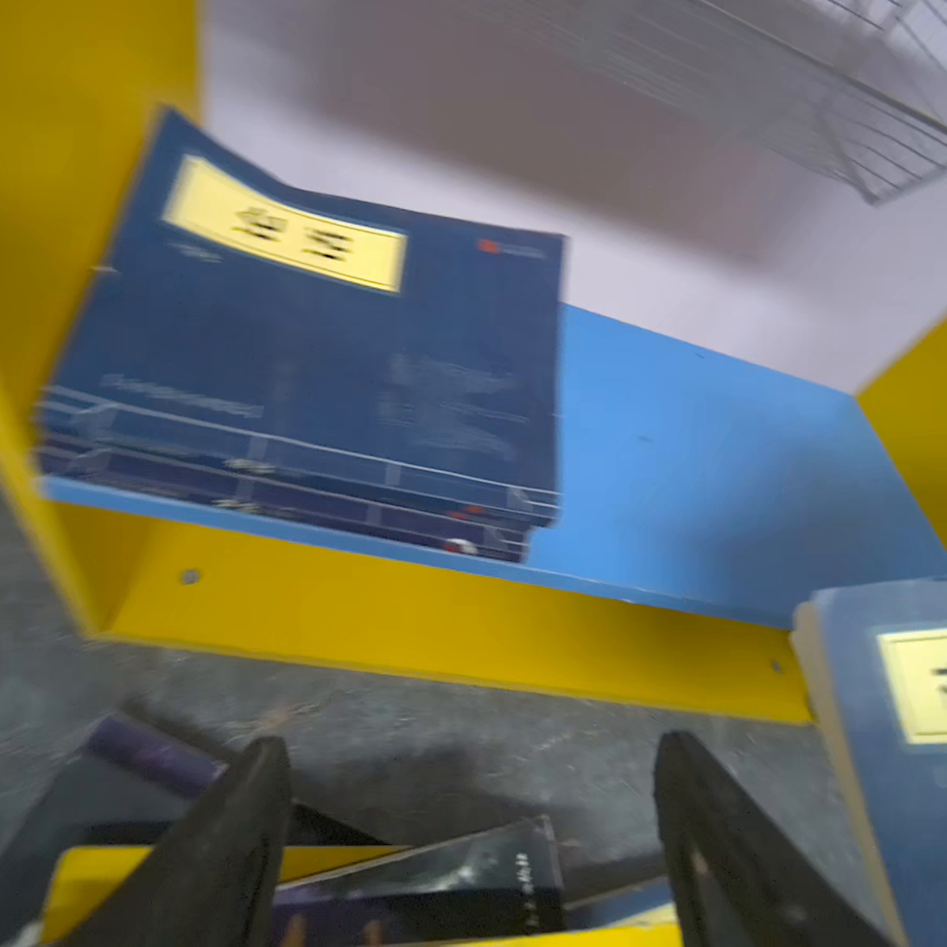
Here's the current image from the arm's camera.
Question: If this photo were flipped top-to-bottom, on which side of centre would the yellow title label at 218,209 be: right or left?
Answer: left

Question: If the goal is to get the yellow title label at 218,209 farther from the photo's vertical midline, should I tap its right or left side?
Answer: right

